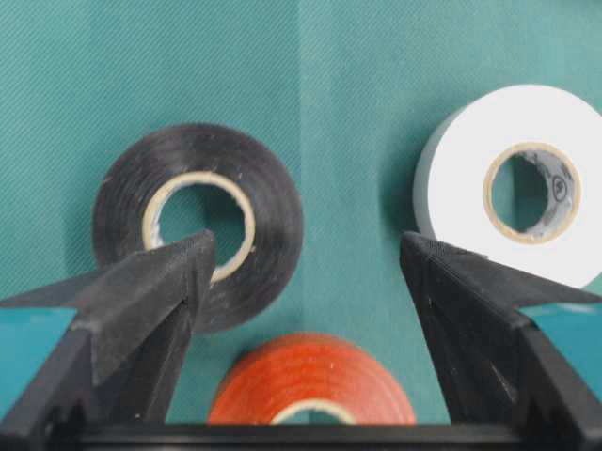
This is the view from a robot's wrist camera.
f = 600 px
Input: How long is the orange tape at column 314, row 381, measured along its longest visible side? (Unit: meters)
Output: ~0.058 m
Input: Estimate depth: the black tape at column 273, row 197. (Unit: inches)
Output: ~7.9 in
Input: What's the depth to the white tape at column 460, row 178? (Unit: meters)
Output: ~0.207 m
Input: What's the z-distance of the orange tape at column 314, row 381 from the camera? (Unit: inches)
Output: ~7.9 in
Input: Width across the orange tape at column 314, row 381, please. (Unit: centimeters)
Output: ~2.7 cm
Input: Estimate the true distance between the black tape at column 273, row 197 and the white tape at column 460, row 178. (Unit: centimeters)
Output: ~6.5 cm
